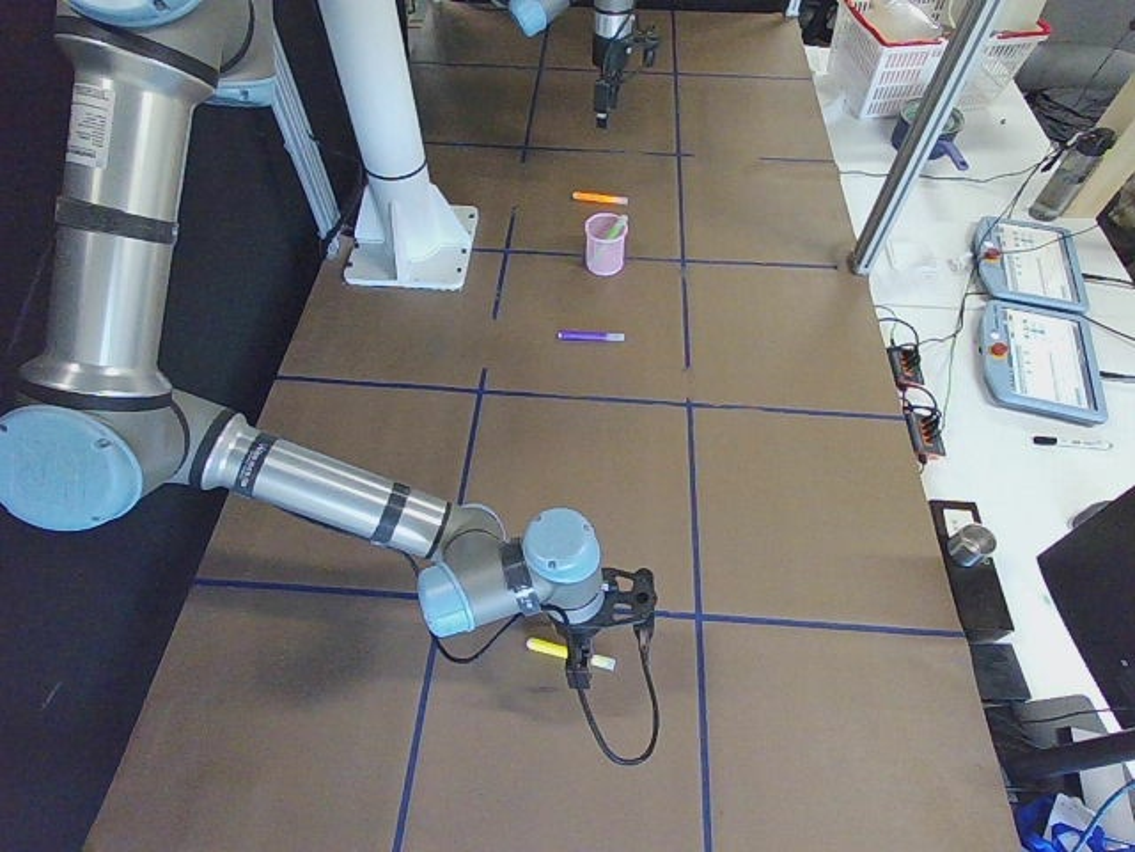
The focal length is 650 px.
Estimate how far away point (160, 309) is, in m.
0.60
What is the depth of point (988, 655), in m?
1.04
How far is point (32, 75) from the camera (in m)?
0.73
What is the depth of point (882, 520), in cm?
109.9
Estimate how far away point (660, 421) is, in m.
1.22
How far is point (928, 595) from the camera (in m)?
1.03
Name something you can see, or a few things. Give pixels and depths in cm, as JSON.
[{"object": "blue saucepan", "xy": [949, 148], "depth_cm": 176.5}, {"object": "white red plastic basket", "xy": [884, 57], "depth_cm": 181.2}, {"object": "purple highlighter pen", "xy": [596, 336], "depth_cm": 132.9}, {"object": "black monitor", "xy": [1089, 572], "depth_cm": 91.1}, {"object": "orange highlighter pen", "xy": [586, 196], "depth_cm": 158.4}, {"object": "dark water bottle", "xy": [1086, 146], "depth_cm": 157.0}]
